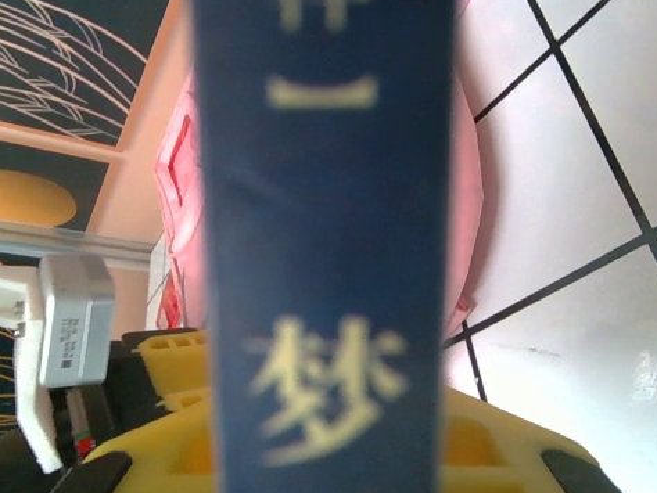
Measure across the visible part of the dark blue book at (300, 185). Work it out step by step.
Real span: about 2.0 cm
Edges: (205, 185), (447, 185)
Span in pixels = 447 - 205 = 242 px
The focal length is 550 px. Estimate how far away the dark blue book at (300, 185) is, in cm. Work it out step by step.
Distance from the camera = focal length * real span / span in pixels = 550 * 2.0 / 242 = 4.5 cm
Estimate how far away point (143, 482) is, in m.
0.062
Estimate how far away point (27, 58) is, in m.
0.645
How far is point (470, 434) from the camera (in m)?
0.075
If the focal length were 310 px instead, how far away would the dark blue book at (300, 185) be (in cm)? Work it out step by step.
Distance from the camera = focal length * real span / span in pixels = 310 * 2.0 / 242 = 2.6 cm
